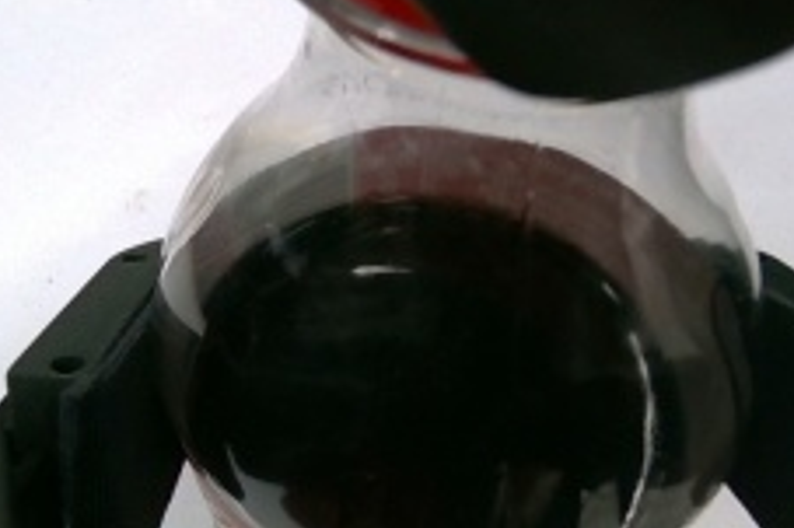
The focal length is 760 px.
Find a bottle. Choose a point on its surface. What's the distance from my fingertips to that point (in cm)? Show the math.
Where the fingertips would meet: at (449, 293), depth ≈ 11.2 cm
Bottle: at (456, 295), depth ≈ 6.8 cm
Forward = object depth − fingertip depth = 6.8 − 11.2 = -4.4 cm
Right of the fingertips ≈ -0.3 cm
Down from the fingertips ≈ -0.1 cm
Distance = √(forward² + right² + down²) = √((-4.4)² + (-0.3)² + (-0.1)²) = 4.4 cm
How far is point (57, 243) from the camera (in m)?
0.25
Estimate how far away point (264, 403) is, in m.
0.07
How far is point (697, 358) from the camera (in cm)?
7.4
